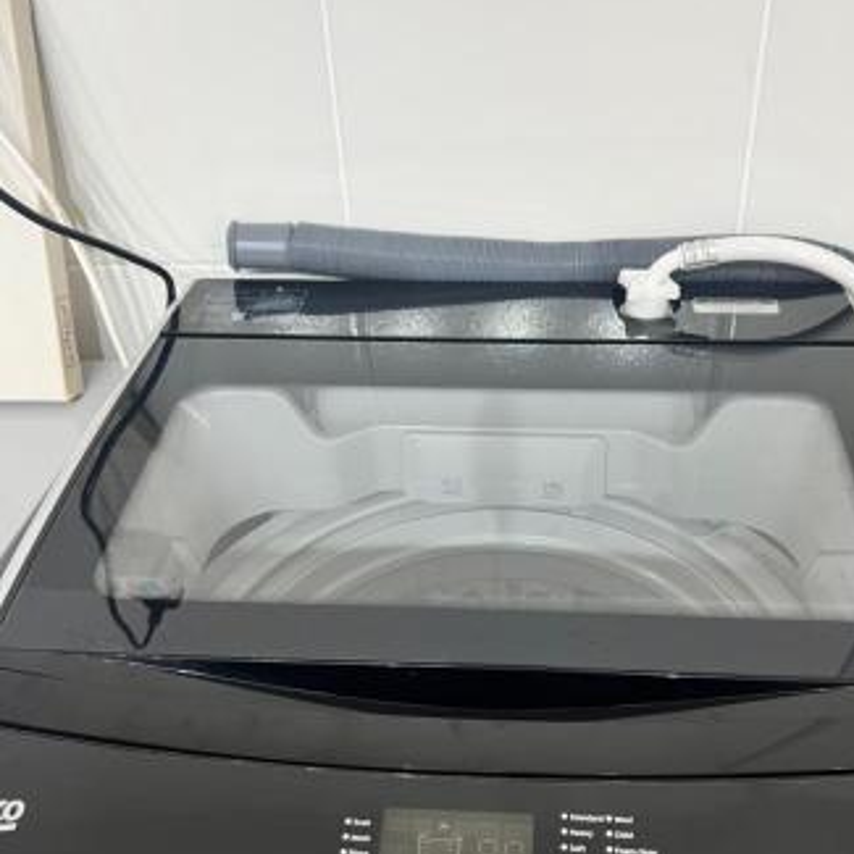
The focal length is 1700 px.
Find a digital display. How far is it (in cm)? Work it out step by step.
Position in the image: (455, 844)
Opposite edges: (382, 842), (532, 847)
Size in pixels = sqrt((532 - 382)^2 + (847 - 842)^2) = 150 px
Physical size: about 7.6 cm
Distance from the camera = focal length * physical size / size in pixels = 1700 * 7.6 / 150 = 86.1 cm
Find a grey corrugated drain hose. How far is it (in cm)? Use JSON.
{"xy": [571, 266], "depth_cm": 123.0}
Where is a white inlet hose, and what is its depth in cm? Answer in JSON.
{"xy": [758, 250], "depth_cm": 117.4}
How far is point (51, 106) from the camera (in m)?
1.240
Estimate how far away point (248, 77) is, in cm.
121.8
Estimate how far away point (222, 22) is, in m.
1.196
